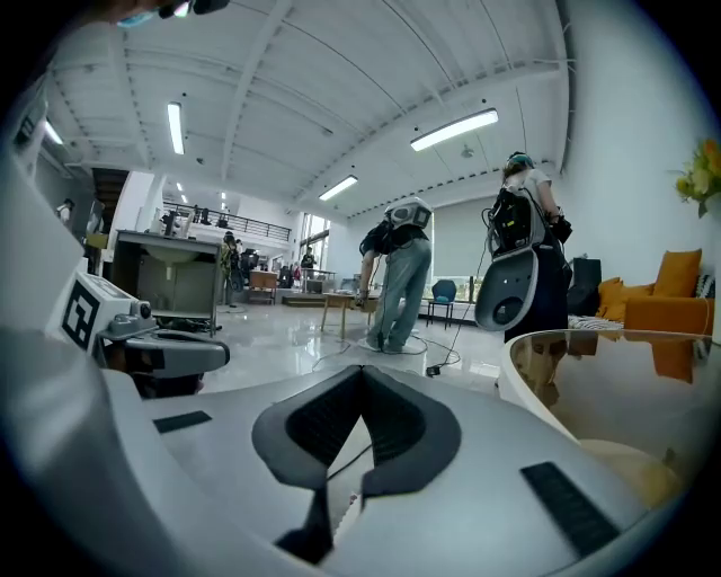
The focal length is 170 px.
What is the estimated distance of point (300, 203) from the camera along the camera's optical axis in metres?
4.32

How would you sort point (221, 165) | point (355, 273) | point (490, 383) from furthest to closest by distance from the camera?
point (355, 273), point (221, 165), point (490, 383)

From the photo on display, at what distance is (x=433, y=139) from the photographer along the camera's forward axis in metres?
1.73

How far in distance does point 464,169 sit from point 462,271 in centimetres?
199.8

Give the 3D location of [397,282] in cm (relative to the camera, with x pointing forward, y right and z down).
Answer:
(135.1, 28.0, -1.1)

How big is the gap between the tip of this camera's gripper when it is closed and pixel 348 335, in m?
1.87

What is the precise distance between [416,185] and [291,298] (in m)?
3.97

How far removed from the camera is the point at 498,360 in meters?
1.18

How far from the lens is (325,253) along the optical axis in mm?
5860

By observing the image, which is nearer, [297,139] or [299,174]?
[297,139]

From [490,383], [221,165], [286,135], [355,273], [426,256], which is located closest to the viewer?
[490,383]

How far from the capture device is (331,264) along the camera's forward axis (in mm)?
5888

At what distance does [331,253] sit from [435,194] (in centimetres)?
369.4

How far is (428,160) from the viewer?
258.3 centimetres

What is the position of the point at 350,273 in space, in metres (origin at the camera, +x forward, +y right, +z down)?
(5.337, -0.348, -0.326)

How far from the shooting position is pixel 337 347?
1.44 meters

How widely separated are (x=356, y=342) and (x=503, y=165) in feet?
12.54

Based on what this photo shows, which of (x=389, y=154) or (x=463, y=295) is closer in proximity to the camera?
(x=389, y=154)

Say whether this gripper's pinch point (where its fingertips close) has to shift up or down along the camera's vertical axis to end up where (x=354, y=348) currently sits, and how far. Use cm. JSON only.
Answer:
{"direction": "down", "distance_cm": 52.0}

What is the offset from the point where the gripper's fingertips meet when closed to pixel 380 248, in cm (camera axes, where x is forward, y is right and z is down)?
(130.4, 15.9, -34.8)

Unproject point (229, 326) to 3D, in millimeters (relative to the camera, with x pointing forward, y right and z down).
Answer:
(1583, -1461, 470)

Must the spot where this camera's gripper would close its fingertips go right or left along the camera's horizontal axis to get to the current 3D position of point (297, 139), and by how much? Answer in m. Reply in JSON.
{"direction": "left", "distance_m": 1.060}

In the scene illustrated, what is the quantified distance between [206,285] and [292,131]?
2613mm

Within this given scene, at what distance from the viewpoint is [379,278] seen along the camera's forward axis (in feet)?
15.51

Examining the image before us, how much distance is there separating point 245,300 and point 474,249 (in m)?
5.08

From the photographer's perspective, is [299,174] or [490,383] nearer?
[490,383]

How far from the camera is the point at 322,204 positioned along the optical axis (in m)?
4.64
